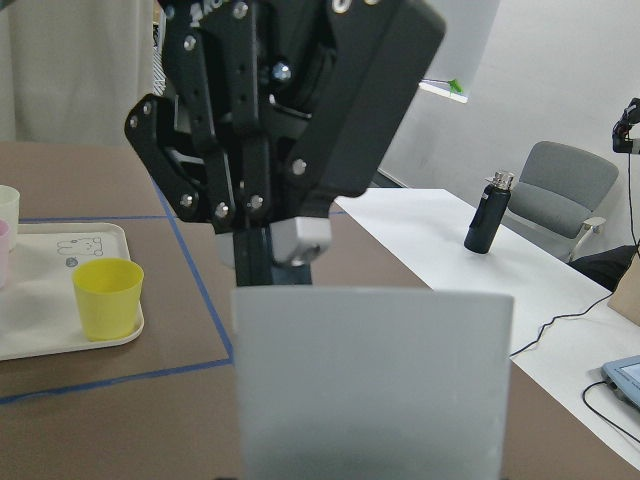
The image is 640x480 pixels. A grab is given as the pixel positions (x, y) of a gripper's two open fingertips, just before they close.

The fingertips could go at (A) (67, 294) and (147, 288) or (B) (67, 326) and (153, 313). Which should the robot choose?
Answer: A

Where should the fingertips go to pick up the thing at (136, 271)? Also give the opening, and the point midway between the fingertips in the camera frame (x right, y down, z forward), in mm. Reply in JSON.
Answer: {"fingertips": [[68, 294], [148, 295]], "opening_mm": 88, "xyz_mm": [-254, 68, 554]}

